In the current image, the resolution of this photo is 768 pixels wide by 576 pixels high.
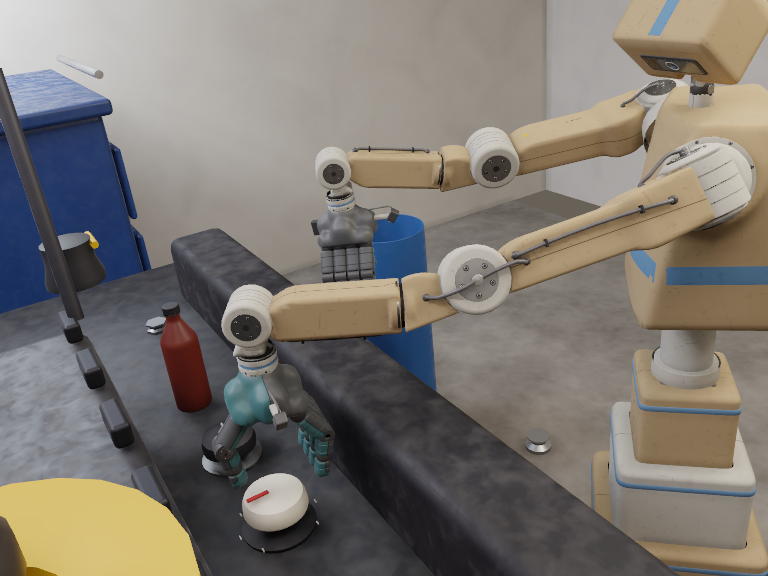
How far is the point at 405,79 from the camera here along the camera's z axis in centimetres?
404.9

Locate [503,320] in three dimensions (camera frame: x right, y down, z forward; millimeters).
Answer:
(561, 153, 3319)

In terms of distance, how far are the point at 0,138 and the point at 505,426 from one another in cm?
190.0

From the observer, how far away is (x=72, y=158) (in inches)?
84.33

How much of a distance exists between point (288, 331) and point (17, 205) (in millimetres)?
1486

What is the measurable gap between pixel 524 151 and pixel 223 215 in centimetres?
258.6

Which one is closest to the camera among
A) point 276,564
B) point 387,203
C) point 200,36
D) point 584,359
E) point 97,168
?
point 276,564

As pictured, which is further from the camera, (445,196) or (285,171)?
(445,196)

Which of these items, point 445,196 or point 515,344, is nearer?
point 515,344

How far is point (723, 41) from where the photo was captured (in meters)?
1.035

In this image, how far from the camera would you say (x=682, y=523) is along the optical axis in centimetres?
142.2

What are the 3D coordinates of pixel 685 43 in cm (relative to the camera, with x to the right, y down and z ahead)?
(44.4, -36.0, 104.0)

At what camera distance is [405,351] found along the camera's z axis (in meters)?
2.379

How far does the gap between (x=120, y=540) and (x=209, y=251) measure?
1469mm

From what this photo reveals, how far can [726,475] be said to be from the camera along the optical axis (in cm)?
136.8

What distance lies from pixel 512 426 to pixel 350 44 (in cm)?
227.4

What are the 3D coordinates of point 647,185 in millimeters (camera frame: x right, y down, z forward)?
(364, -142, 976)

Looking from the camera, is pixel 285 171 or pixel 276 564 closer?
pixel 276 564

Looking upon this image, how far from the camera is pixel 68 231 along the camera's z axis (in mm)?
2204

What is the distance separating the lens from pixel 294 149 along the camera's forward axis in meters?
3.827

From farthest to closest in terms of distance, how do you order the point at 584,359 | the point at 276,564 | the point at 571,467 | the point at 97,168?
the point at 584,359, the point at 571,467, the point at 97,168, the point at 276,564

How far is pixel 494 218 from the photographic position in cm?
452.4

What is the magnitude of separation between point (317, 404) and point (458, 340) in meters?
1.985
